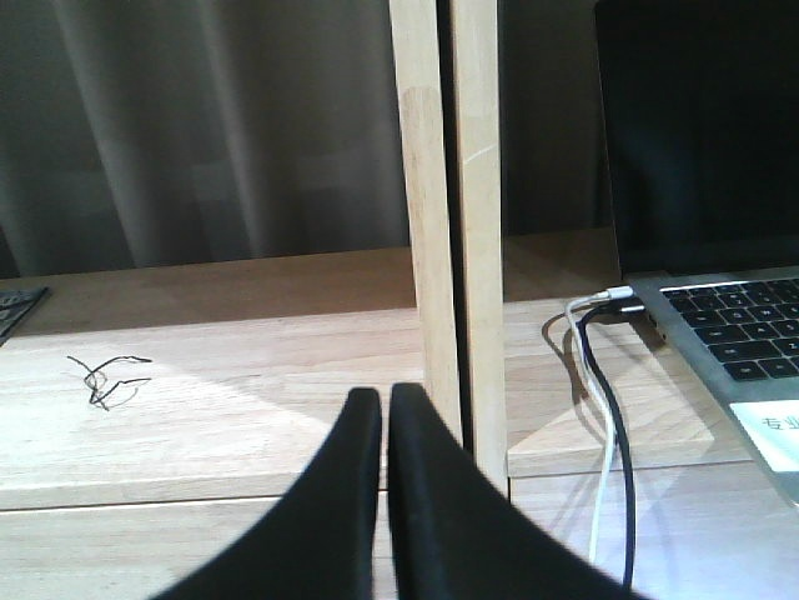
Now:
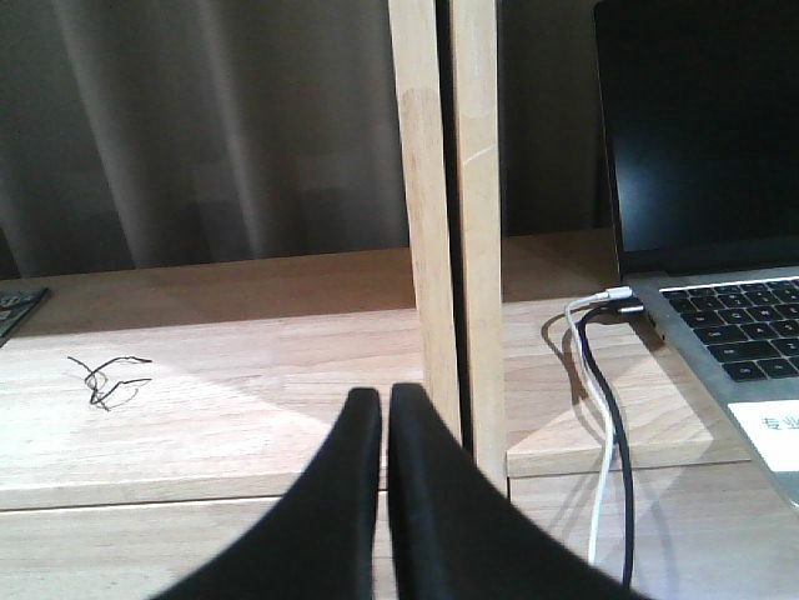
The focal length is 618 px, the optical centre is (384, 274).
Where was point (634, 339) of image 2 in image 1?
[635, 338]
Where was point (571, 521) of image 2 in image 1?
[571, 521]
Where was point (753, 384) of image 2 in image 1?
[754, 384]
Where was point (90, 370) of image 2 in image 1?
[90, 370]
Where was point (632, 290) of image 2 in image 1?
[632, 290]
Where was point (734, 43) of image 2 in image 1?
[735, 42]
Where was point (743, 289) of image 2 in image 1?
[744, 288]
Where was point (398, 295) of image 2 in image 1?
[399, 295]
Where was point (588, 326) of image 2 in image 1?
[589, 326]
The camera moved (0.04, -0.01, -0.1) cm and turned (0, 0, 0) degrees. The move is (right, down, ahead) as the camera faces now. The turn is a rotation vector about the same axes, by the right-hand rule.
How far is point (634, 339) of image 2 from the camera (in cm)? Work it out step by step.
In image 1: (635, 338)
Lens distortion: small
With the camera's turn undone = (635, 338) rotated by (0, 0, 0) degrees = (635, 338)
Parallax in x = 635 - 634 = 1 px, too small to triangulate
Depth by eye ≈ 43.0 cm
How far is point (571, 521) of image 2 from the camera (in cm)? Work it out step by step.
In image 1: (571, 521)
Lens distortion: small
With the camera's turn undone = (571, 521) rotated by (0, 0, 0) degrees = (571, 521)
Parallax in x = 571 - 571 = 0 px, too small to triangulate
Depth by eye ≈ 36.1 cm
